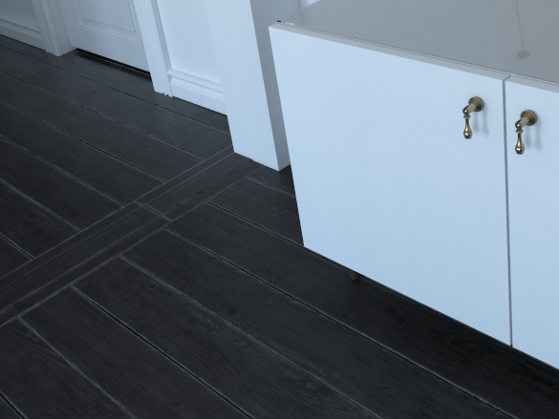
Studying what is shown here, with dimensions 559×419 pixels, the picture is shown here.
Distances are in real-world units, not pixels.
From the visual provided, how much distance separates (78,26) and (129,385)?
2.31 metres

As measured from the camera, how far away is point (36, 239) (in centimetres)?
264

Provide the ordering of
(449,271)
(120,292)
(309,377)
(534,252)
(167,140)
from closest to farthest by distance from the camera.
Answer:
(534,252)
(449,271)
(309,377)
(120,292)
(167,140)

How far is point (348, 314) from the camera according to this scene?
214 cm

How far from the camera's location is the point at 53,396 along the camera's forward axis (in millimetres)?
2041

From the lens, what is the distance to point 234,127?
9.31 ft

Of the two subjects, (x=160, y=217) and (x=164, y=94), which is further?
(x=164, y=94)

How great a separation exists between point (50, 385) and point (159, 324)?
1.01ft

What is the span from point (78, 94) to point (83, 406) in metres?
1.86

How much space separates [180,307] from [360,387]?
563 millimetres

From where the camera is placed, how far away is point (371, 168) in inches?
72.7

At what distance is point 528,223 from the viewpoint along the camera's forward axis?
5.24 ft

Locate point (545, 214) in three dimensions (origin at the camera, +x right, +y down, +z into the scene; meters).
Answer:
(0.48, 0.01, 1.56)

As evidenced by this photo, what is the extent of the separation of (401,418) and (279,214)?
869 mm

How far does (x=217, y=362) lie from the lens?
81.2 inches

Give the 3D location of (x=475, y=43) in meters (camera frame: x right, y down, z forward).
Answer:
(1.79, -1.53, 7.69)

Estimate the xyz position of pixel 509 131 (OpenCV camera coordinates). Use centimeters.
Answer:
(41, -14, 152)

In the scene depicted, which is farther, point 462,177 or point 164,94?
point 164,94

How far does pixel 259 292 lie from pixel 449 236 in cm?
65

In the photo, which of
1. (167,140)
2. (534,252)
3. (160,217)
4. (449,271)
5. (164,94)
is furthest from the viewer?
(164,94)

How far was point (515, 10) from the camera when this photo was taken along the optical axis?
7.59 m

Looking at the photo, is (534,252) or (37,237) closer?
(534,252)

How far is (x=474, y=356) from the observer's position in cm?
196
